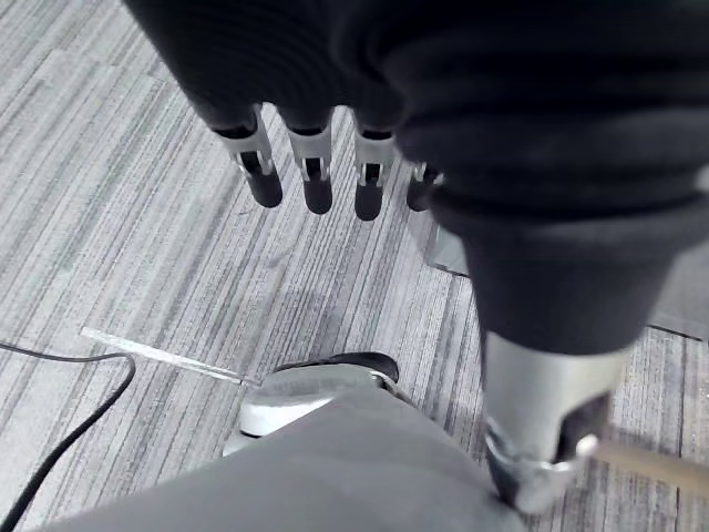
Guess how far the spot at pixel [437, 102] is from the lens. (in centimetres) 4.8 centimetres
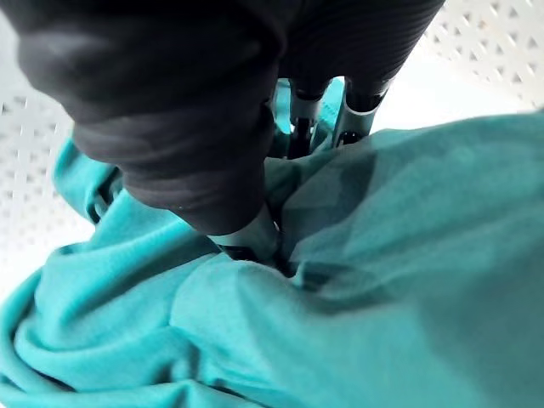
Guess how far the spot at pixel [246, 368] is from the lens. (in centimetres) 8.2 centimetres
